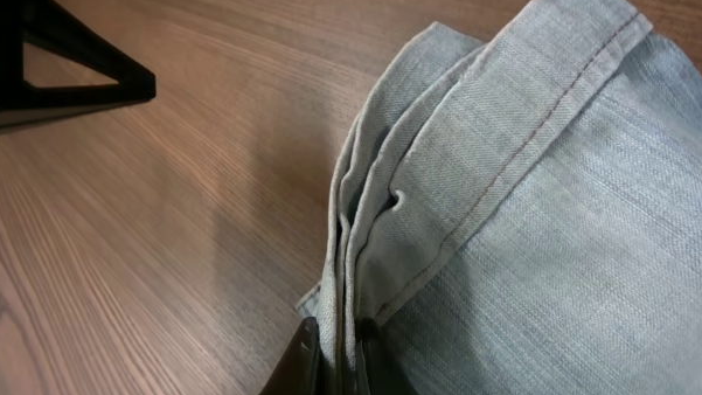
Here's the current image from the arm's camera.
How much distance separates the camera from the spot at (151, 291)?
a) 16.4 centimetres b) 29.9 centimetres
-> b
What distance is the spot at (584, 339) from the camera at?
a) 46.5 centimetres b) 23.6 centimetres c) 16.8 centimetres d) 33.1 centimetres
-> c
What distance separates the spot at (518, 300) from the camera?
a) 27.5 centimetres b) 18.0 centimetres
-> b
camera to the spot at (29, 87) distance pls
a) 8.4 centimetres b) 29.0 centimetres c) 15.6 centimetres
-> c
Of the spot at (527, 242) and the spot at (290, 279), which is a longer way from the camera?
a) the spot at (290, 279) b) the spot at (527, 242)
-> a
From where this photo was taken, how far away is the spot at (229, 166)?
a) 6.1 centimetres b) 29.2 centimetres c) 13.3 centimetres
-> b
If you measured straight from the spot at (290, 279) to the spot at (29, 87) with a ruler, what would you get?
a) 33.3 centimetres b) 11.9 centimetres c) 23.7 centimetres d) 16.8 centimetres
-> d
